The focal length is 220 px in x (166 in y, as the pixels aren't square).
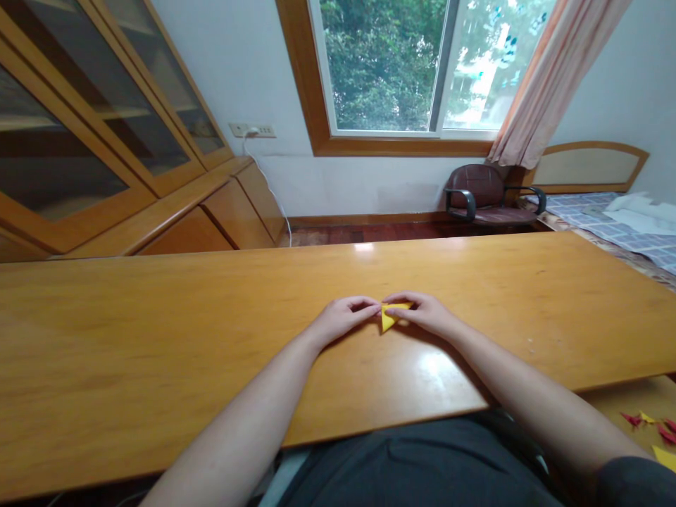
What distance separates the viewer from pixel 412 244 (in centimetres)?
61.9

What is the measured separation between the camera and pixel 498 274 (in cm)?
46.6

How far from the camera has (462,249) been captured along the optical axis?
0.56 metres

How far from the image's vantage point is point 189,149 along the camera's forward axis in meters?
1.21

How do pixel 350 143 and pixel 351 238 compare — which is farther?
pixel 351 238

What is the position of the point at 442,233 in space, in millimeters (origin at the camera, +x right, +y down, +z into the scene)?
(890, -231, 1745)

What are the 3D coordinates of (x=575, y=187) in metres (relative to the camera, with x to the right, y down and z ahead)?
(1.861, -0.708, 1.336)

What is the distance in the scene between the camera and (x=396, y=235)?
183.8cm

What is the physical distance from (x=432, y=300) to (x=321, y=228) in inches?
69.43

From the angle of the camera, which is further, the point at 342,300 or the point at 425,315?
the point at 342,300

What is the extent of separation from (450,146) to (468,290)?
156.0 cm

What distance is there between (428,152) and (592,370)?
174.0 cm

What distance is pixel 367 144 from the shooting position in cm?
148.4

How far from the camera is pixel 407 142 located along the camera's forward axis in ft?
4.72

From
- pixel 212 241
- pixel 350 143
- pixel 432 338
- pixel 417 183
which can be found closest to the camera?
pixel 432 338

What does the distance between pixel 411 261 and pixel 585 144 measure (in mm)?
1906

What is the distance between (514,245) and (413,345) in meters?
0.48

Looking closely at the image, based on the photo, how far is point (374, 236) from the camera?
1867 mm

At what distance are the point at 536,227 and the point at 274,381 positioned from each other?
1764 millimetres

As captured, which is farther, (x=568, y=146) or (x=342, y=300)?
(x=568, y=146)

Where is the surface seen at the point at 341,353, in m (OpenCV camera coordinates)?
(0.009, 0.226, 0.384)

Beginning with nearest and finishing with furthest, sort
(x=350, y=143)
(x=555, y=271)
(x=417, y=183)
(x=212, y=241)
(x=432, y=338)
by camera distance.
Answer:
(x=432, y=338), (x=555, y=271), (x=212, y=241), (x=350, y=143), (x=417, y=183)

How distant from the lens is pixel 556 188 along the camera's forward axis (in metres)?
1.37
